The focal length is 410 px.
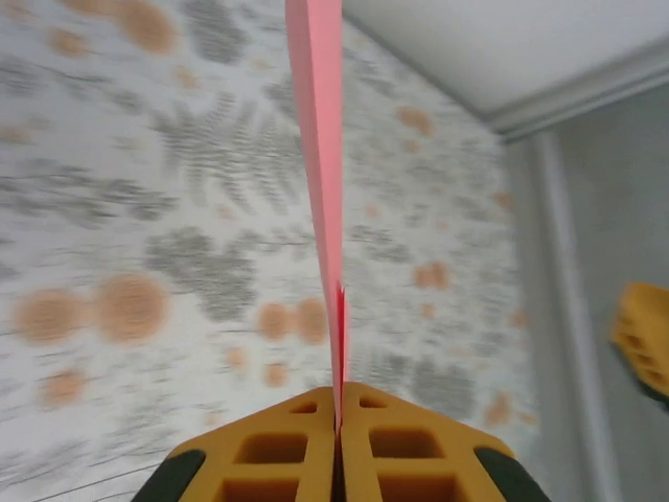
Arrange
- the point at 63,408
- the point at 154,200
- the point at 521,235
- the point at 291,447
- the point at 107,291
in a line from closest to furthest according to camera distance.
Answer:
1. the point at 291,447
2. the point at 63,408
3. the point at 107,291
4. the point at 154,200
5. the point at 521,235

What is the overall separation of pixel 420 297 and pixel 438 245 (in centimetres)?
8.4

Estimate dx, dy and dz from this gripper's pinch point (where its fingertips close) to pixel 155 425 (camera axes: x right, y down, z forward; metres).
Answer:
(-0.106, 0.068, 0.149)

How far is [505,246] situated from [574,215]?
0.461 feet

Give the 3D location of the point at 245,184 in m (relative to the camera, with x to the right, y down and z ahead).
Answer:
(-0.066, -0.052, 0.320)

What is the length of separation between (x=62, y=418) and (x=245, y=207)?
176 mm

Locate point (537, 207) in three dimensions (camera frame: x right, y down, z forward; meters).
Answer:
(0.372, -0.078, 0.733)

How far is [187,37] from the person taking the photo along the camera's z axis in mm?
306

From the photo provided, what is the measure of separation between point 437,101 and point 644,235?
380 millimetres

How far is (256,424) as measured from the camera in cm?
7.3

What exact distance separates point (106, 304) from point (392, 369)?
27.3cm

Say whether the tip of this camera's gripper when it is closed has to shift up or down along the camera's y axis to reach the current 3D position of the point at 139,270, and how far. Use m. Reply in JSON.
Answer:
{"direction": "up", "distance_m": 0.023}

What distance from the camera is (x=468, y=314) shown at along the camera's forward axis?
541 mm

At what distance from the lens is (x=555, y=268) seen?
27.57 inches

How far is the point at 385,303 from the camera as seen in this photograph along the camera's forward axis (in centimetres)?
41.8

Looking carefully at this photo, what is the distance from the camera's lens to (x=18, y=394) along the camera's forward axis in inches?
7.89

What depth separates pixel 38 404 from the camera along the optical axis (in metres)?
0.205

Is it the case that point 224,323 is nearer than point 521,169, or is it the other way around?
point 224,323

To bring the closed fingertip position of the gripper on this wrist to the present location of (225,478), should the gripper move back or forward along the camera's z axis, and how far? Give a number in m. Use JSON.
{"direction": "back", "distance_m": 0.035}

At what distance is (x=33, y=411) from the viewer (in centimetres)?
20.3

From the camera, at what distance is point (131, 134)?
10.36 inches

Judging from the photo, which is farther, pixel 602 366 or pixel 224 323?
pixel 602 366

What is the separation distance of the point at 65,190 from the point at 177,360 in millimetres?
119

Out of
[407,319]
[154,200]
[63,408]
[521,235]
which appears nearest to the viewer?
[63,408]

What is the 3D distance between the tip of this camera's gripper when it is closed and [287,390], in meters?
0.235

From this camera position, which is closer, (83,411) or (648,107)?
(83,411)

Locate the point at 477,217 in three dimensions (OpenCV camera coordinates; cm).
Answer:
(21.9, -5.1, 61.3)
